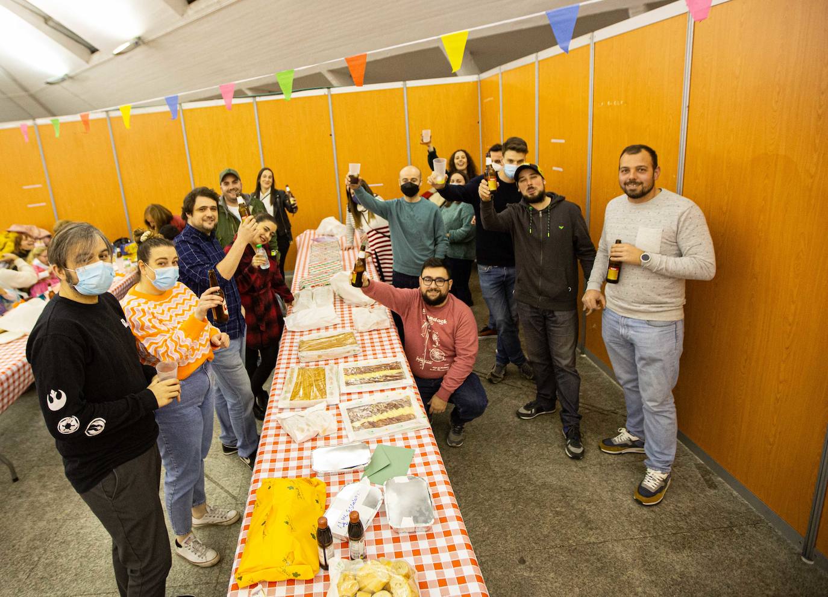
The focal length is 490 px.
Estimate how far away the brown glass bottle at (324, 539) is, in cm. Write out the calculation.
Edges: (321, 516), (328, 569)
True span ≈ 14.7 cm
Span in the image = √((328 − 321)² + (569 − 516)²) = 53 px
Depth = focal length × true span ÷ span in the image = 490 × 14.7 ÷ 53 = 135.9 cm
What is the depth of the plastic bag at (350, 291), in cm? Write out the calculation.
Edges: (337, 273), (366, 306)
True span ≈ 30.9 cm
Span in the image = √((366 − 337)² + (306 − 273)²) = 44 px
Depth = focal length × true span ÷ span in the image = 490 × 30.9 ÷ 44 = 344.1 cm
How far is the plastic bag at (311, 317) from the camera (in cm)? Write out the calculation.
Edges: (284, 324), (337, 314)
True span ≈ 33.2 cm
Span in the image = √((337 − 284)² + (324 − 314)²) = 54 px
Depth = focal length × true span ÷ span in the image = 490 × 33.2 ÷ 54 = 301.3 cm
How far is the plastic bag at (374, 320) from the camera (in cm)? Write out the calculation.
Edges: (352, 320), (391, 317)
True span ≈ 23.6 cm
Span in the image = √((391 − 352)² + (320 − 317)²) = 39 px
Depth = focal length × true span ÷ span in the image = 490 × 23.6 ÷ 39 = 296.5 cm
